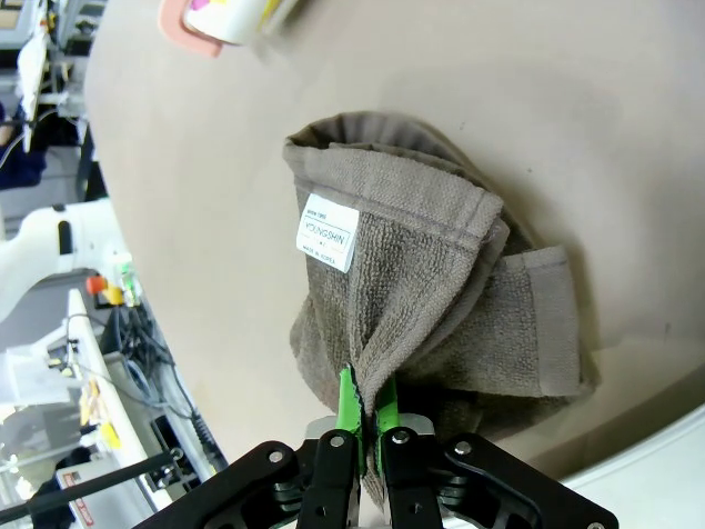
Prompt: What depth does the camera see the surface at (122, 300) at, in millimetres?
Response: 777 mm.

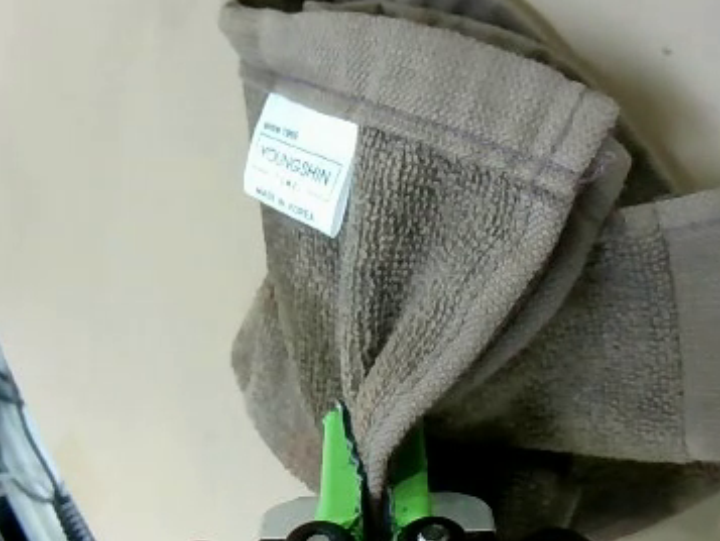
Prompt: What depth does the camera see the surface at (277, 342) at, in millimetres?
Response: 198 mm.

